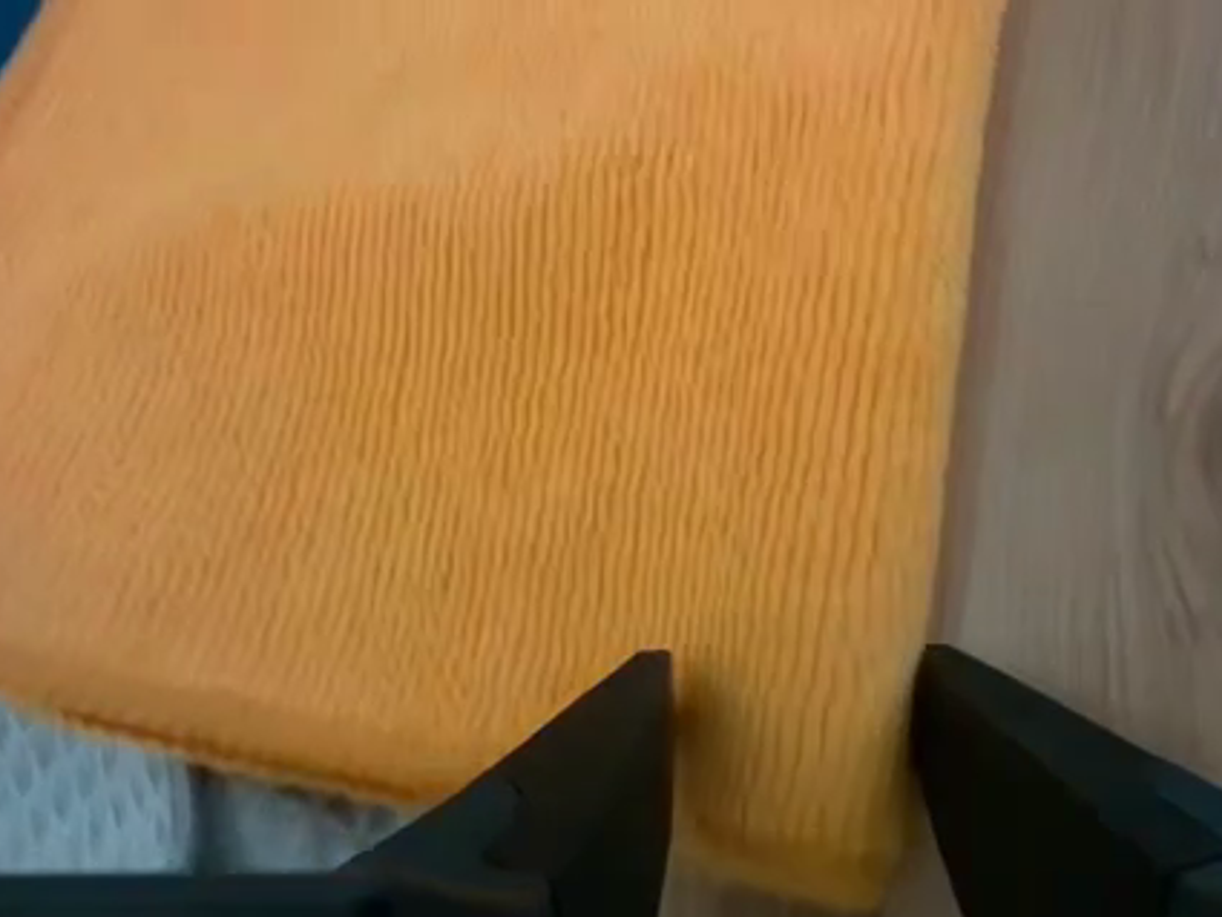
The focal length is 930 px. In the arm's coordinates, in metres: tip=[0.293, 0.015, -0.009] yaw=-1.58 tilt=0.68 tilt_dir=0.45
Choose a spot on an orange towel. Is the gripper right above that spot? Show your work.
Orange towel: at (438, 403)
Where the gripper would land: (790, 690)
Offset right in the picture: about -0.049 m
Offset up in the picture: about 0.040 m
Picture right, in the arm's axes = (cos(yaw), sin(yaw)) = (cos(-1.58), sin(-1.58)) = (-0.009, -1.000)
Picture up, in the arm's axes = (-sin(yaw), cos(yaw)) = (1.000, -0.009)
Move = offset right * picture right + offset up * picture up = -0.049 * (-0.009, -1.000) + 0.040 * (1.000, -0.009) = (0.040, 0.049) m
Target = tip + move = (0.293, 0.015) + (0.040, 0.049) = (0.333, 0.064) m
Distance to move = sqrt(0.040^2 + 0.049^2) = 0.063 m
Lined up (within 0.02 m)? 0.063 >= 0.02, so no
